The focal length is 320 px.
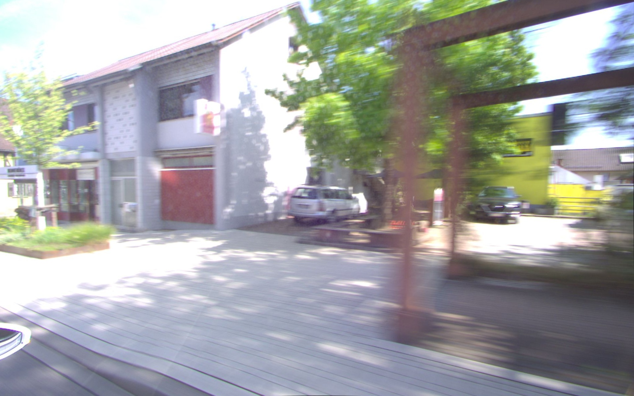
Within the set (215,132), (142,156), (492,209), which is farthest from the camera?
(492,209)

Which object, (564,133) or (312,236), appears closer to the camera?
(564,133)

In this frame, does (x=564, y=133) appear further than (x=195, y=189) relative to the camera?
No

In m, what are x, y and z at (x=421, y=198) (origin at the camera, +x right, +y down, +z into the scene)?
(1.74, -0.08, 5.41)

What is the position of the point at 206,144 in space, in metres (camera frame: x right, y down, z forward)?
(-3.86, -2.00, 11.26)

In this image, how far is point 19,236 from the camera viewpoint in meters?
8.55

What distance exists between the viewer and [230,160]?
12.0m

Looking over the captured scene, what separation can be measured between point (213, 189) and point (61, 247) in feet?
14.6

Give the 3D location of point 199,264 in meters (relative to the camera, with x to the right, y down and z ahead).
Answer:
(-2.48, 1.22, 6.85)

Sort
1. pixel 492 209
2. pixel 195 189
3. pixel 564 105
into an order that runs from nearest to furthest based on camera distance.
pixel 564 105 < pixel 195 189 < pixel 492 209

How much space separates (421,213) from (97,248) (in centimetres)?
859

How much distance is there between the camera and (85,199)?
16782 mm

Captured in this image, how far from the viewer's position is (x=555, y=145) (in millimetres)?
5084

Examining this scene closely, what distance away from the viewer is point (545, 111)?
4695mm

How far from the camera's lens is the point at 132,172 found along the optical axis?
1274cm

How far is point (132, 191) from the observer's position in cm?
1279

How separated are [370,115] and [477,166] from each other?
19.4 metres

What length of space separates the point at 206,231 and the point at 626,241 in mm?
10368

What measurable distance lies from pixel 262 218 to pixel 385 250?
272 inches

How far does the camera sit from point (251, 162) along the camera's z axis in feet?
42.6

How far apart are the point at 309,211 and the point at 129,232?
6996 mm

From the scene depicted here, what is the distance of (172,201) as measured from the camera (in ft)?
41.9
